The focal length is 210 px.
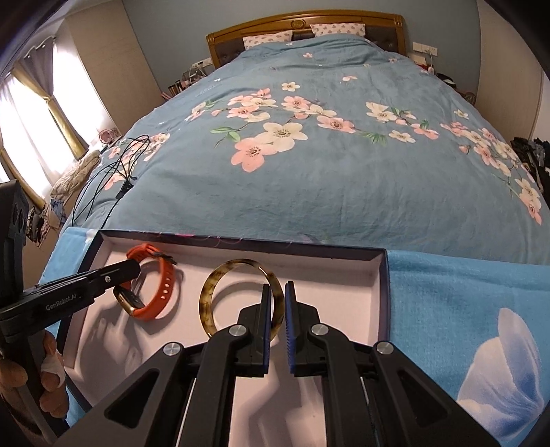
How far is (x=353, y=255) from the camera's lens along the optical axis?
0.402 ft

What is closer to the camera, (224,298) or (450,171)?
(224,298)

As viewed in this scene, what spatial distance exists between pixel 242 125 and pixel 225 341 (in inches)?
16.59

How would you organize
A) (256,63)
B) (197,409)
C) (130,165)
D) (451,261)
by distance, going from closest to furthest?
(197,409) → (451,261) → (130,165) → (256,63)

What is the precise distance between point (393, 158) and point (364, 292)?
282mm

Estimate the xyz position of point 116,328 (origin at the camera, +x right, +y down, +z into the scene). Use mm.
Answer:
(-158, 89, 150)

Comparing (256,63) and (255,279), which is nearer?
(255,279)

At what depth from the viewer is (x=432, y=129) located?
1.210 ft

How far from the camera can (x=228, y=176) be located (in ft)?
1.081

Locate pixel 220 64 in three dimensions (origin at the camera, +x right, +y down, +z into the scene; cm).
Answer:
(-55.9, -173.1, 152.5)

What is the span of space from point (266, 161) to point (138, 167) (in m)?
0.532

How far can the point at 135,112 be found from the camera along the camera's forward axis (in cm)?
172.2

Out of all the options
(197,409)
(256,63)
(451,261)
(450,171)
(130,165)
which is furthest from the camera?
(256,63)

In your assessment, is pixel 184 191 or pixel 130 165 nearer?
pixel 184 191

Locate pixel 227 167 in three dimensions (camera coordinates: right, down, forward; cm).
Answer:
(-8.2, -11.9, 33.7)

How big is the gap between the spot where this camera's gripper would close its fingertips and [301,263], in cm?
2.7

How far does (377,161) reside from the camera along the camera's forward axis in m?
0.299

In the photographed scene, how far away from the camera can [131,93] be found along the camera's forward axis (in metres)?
1.552

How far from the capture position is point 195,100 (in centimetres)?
72.7

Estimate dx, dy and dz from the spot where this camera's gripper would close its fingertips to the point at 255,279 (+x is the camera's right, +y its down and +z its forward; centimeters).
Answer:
(-1.6, -0.6, 2.2)

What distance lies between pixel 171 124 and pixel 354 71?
2.783 feet

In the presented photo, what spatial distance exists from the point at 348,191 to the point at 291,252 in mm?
178

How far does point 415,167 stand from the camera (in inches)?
11.27

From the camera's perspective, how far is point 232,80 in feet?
2.236

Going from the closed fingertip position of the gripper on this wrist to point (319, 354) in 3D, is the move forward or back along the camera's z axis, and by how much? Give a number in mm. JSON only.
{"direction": "back", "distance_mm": 61}

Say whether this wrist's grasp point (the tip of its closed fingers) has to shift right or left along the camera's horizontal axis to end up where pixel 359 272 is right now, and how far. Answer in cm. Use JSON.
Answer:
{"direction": "right", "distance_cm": 5.3}

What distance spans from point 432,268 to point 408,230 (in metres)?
0.135
